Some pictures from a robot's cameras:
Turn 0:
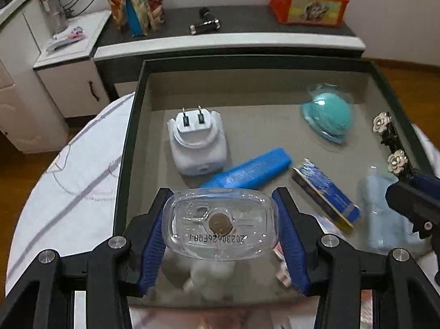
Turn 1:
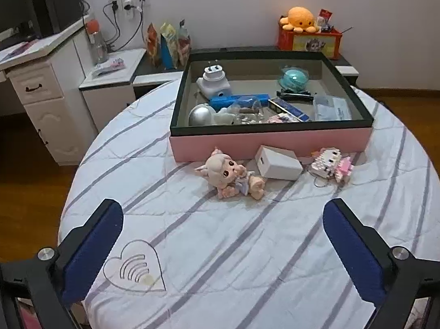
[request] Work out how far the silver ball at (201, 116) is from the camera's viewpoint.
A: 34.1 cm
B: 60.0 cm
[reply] A
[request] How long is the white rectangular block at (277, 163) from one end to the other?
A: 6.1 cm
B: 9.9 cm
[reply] A
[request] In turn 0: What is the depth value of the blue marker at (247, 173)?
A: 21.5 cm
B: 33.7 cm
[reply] A
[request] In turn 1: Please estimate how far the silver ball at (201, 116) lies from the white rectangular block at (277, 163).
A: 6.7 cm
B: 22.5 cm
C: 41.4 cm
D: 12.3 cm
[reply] D
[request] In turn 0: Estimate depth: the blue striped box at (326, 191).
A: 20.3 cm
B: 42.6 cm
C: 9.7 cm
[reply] A
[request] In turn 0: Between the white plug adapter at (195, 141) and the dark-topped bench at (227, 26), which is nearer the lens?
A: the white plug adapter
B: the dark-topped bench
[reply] A
